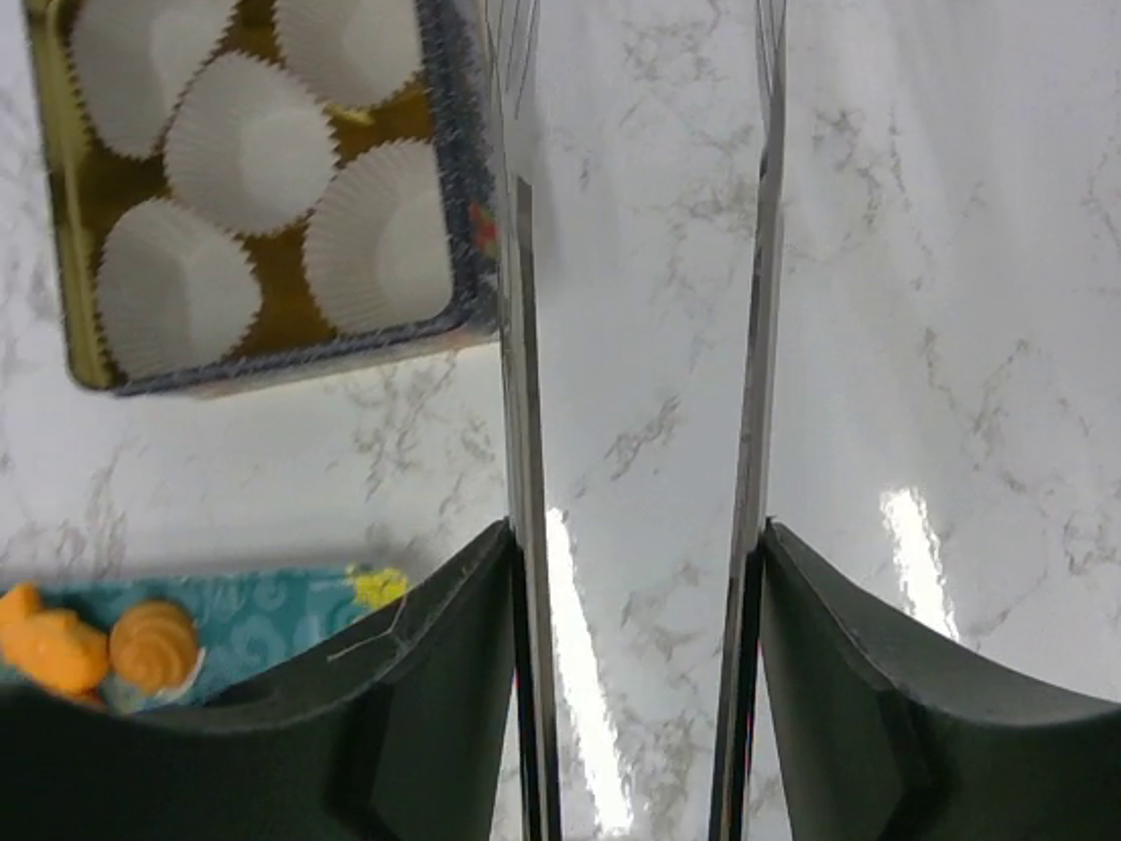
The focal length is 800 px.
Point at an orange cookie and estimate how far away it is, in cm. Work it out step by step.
Location: (151, 640)
Edge pixels: (108, 647), (198, 647)
Size in pixels = 198 - 108 = 90 px
Real size ~ 4.1 cm
Distance = focal length * real size / size in pixels = 800 * 4.1 / 90 = 36.4 cm
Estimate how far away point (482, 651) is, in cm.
11.0
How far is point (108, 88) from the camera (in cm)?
33.4
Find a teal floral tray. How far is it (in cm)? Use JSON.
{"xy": [258, 620], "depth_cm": 34.5}
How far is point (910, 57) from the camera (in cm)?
28.6
